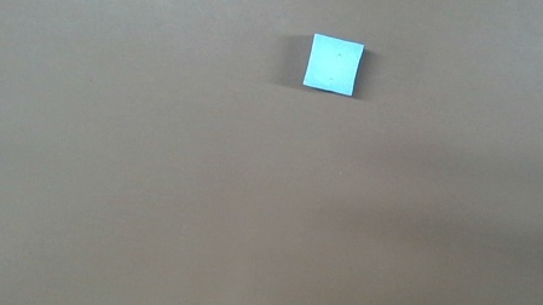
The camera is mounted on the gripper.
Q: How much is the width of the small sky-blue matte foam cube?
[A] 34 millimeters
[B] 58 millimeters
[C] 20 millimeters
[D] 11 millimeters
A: [B]
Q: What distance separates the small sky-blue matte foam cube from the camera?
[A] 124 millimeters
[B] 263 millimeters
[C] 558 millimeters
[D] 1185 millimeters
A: [C]
